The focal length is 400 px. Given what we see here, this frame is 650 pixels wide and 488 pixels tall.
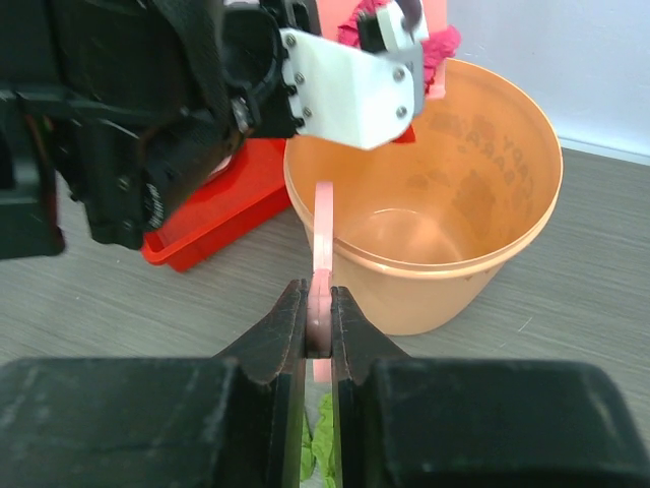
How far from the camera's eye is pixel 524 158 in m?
0.383

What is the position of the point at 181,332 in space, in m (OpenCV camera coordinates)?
(-0.194, 0.119, 0.529)

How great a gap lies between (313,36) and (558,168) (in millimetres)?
236

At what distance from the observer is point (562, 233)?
1.844 ft

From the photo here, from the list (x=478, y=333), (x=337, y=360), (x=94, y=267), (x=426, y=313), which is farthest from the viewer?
(x=94, y=267)

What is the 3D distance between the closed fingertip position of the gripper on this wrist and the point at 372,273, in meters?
0.176

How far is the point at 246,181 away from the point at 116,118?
1.662 ft

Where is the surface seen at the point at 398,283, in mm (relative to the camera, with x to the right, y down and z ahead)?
(58, 32, 321)

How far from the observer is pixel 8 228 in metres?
0.144

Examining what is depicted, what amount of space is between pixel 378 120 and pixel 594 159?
0.574 m

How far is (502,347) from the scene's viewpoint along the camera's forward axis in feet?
1.614

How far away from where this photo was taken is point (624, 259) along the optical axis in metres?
0.538

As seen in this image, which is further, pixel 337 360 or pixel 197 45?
pixel 197 45

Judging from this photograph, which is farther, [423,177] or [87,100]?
[423,177]

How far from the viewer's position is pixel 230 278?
0.562 meters

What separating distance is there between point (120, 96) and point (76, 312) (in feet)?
1.726

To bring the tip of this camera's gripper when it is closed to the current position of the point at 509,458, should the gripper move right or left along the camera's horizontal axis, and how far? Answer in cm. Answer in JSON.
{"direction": "right", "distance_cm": 1.7}

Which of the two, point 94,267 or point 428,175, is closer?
point 428,175

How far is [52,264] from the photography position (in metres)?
0.592

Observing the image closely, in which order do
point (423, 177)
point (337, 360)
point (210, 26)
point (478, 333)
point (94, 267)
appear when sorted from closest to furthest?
1. point (337, 360)
2. point (210, 26)
3. point (478, 333)
4. point (423, 177)
5. point (94, 267)

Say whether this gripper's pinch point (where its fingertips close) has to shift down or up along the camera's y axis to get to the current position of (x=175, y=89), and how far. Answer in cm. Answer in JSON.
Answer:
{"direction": "up", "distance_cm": 7.1}

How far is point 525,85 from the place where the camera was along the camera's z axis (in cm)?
60.7

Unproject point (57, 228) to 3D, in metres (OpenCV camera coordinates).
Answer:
(-0.106, -0.006, 0.154)

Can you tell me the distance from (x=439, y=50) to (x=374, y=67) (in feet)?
0.461

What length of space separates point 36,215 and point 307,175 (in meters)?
0.280

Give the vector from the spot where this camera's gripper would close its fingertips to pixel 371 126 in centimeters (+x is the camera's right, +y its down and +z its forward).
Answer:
(2.7, -8.1, 6.5)

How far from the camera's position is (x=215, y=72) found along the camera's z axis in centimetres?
14.7
